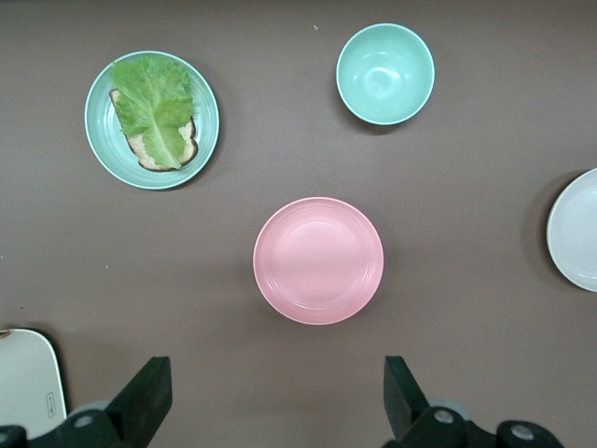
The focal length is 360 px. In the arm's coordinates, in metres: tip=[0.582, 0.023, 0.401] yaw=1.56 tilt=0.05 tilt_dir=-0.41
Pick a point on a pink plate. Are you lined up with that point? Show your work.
Pink plate: at (318, 256)
Going straight down, the gripper lands at: (300, 233)
Error right in the picture ≈ 0.028 m
Error up in the picture ≈ -0.037 m
Picture right, in the arm's axes = (cos(yaw), sin(yaw)) = (cos(1.56), sin(1.56)) = (0.011, 1.000)
Picture up, in the arm's axes = (-sin(yaw), cos(yaw)) = (-1.000, 0.011)
Move = error right · picture right + error up · picture up = 0.028 · (0.011, 1.000) + (-0.037) · (-1.000, 0.011) = (0.037, 0.028) m
New position = tip + move = (0.582, 0.023) + (0.037, 0.028) = (0.619, 0.051) m
Length of the move = √(0.037² + 0.028²) = 0.046 m
Lined up (within 0.02 m)? 0.046 ≥ 0.02, so no
